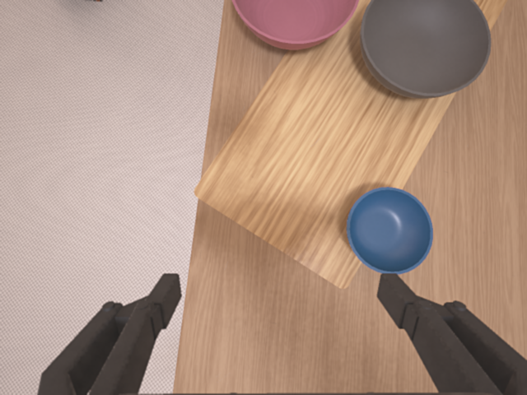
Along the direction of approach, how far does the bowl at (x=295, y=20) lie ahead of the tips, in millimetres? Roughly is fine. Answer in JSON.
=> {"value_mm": 234}
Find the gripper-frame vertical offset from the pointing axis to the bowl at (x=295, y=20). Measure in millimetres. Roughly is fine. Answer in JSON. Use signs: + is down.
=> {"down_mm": -217}
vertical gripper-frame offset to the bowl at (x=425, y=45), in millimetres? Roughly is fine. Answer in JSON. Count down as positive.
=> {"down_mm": -185}
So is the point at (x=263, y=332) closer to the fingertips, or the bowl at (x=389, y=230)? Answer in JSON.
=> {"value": "point at (x=263, y=332)"}
